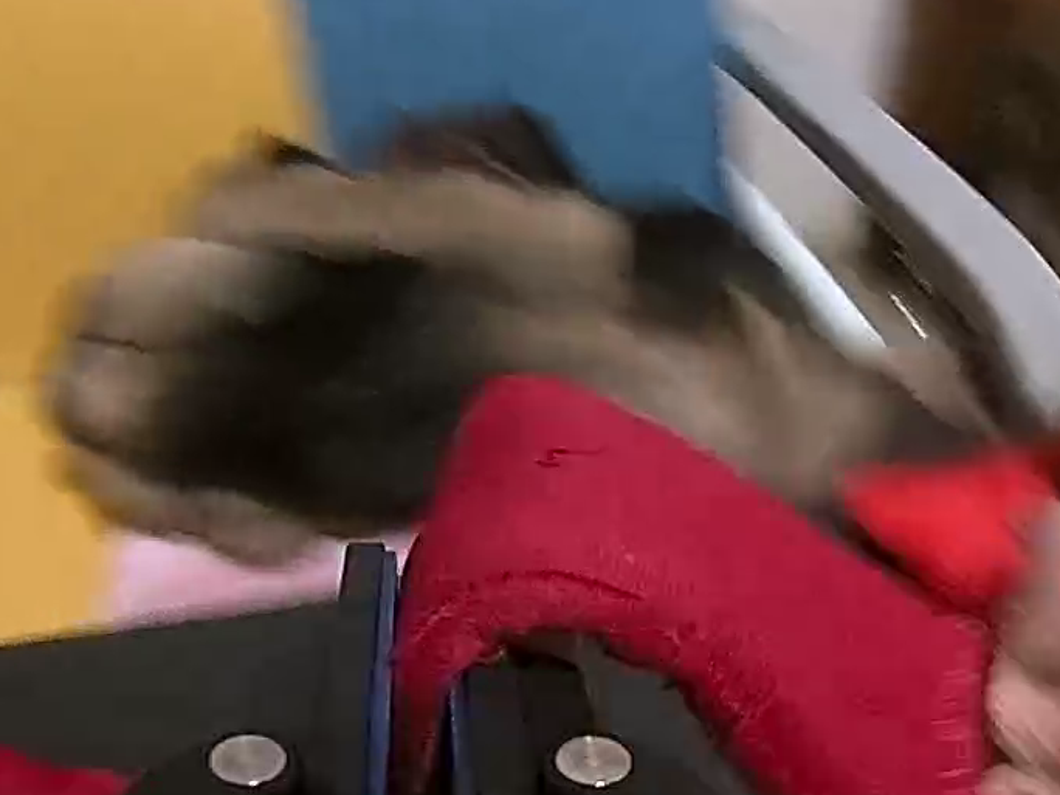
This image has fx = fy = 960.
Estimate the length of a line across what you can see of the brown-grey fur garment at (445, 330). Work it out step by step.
Actual size ≈ 51.9 cm
Opposite edges: (48, 373), (794, 294)
Size in pixels = √((794 - 48)² + (373 - 294)²) = 750 px
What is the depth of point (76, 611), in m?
0.641
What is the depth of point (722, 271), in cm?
59.0
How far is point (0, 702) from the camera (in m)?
0.369
